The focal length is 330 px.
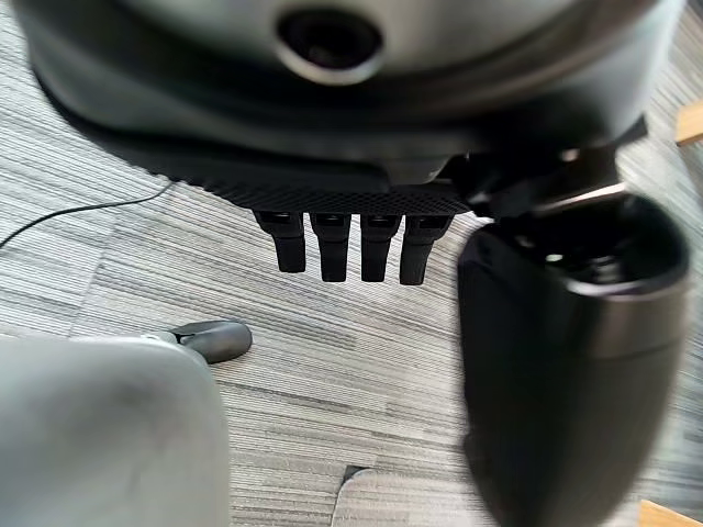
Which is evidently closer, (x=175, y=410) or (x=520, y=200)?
(x=520, y=200)

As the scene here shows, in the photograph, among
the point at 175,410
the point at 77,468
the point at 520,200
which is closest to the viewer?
the point at 520,200

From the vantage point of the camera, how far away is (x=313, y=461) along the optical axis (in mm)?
617

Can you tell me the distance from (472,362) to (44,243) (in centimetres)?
64.3

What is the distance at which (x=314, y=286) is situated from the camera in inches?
24.33

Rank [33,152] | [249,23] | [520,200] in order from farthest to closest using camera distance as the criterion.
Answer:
1. [33,152]
2. [520,200]
3. [249,23]

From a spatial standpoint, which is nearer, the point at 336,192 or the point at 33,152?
the point at 336,192

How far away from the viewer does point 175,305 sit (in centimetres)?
53.8

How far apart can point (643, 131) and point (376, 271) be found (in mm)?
101

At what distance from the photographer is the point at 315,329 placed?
0.619 metres

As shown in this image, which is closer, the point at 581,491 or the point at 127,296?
the point at 581,491

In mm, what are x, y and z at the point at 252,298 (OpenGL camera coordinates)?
(-200, -38, -578)

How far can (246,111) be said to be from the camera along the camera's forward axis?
5.1 cm

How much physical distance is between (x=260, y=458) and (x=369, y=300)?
340mm

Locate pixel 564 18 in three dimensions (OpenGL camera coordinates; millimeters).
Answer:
(22, 29, -37)

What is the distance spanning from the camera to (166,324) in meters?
0.533

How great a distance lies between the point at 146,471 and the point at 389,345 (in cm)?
55.9

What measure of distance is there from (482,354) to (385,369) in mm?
620

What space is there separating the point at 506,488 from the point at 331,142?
0.085 meters

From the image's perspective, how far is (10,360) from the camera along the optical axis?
0.110 m

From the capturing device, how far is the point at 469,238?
71mm

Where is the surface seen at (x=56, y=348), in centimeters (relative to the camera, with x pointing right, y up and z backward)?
(-11.8, -2.7, -12.5)

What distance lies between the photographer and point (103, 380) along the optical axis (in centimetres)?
12.8
